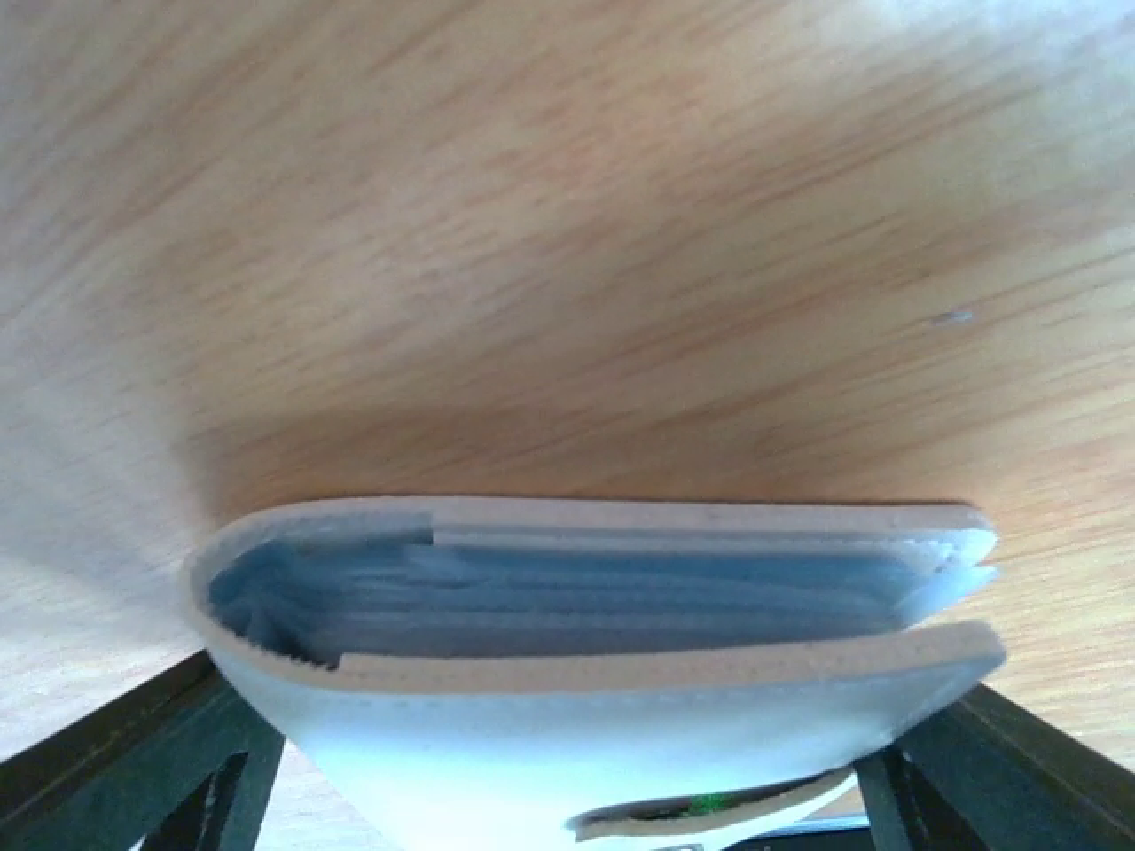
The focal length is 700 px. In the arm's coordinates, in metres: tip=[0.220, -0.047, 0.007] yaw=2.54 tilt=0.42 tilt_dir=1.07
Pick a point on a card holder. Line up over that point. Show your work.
Card holder: at (499, 669)
Spot straight below the gripper: (566, 666)
Offset right in the image ~ -0.006 m
Offset up in the image ~ 0.035 m
Image right, in the arm's axes = (cos(yaw), sin(yaw)) = (cos(2.54), sin(2.54)) = (-0.824, 0.566)
Image up, in the arm's axes = (-sin(yaw), cos(yaw)) = (-0.566, -0.824)
Move = offset right * image right + offset up * image up = -0.006 * (-0.824, 0.566) + 0.035 * (-0.566, -0.824) = (-0.015, -0.032) m
Goal = tip + move = (0.220, -0.047) + (-0.015, -0.032) = (0.205, -0.079) m
Length of the move = sqrt((-0.015)**2 + (-0.032)**2) = 0.035 m
Lined up to begin with (within 0.02 m)? 0.035 >= 0.02, so no
